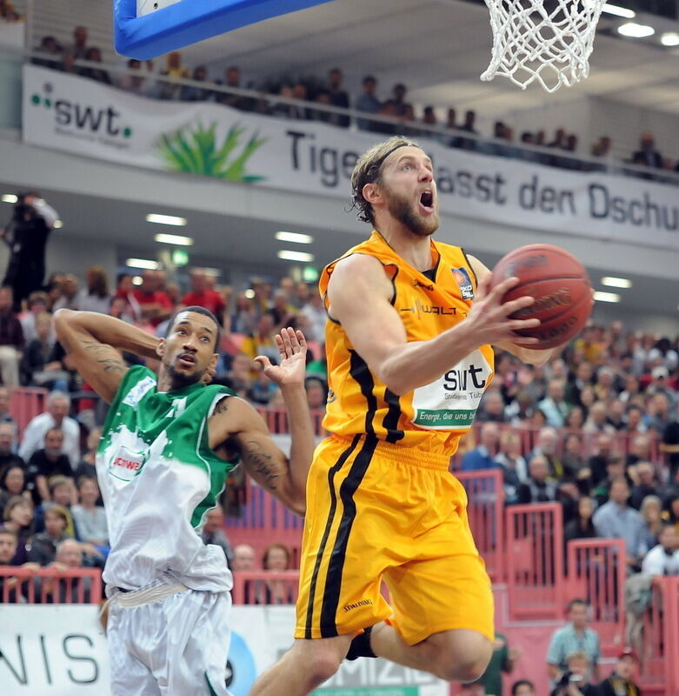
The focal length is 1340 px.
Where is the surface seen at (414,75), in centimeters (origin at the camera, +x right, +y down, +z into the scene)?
(148, -540, 2656)

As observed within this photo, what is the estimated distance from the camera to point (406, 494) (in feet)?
16.8

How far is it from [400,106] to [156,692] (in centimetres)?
1840

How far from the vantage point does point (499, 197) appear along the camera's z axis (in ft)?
75.6

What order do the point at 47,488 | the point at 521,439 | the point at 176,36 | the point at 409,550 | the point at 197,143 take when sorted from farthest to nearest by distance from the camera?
the point at 197,143 > the point at 521,439 > the point at 47,488 > the point at 176,36 > the point at 409,550

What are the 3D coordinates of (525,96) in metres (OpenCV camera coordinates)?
(3.80, -5.14, 27.38)

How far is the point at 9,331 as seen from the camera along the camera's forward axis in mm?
14203

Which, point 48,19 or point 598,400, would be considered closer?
point 598,400

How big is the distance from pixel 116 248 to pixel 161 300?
7.33 m

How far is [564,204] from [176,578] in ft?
62.3

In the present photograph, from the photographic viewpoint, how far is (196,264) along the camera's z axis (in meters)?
24.3

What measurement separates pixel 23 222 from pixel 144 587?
10.4 metres

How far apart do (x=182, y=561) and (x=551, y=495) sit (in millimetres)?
9973

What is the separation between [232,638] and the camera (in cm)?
1030

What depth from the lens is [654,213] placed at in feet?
82.2

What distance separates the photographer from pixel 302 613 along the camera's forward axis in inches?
203

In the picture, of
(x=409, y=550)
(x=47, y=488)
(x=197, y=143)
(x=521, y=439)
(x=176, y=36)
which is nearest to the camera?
(x=409, y=550)

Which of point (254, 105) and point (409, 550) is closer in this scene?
point (409, 550)

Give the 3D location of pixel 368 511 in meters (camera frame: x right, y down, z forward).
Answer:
(0.11, 0.62, 5.10)

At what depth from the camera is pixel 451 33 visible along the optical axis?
79.9 ft

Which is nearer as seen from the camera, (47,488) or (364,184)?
(364,184)

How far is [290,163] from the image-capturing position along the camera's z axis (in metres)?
21.1

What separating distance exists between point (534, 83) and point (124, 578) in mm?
21213
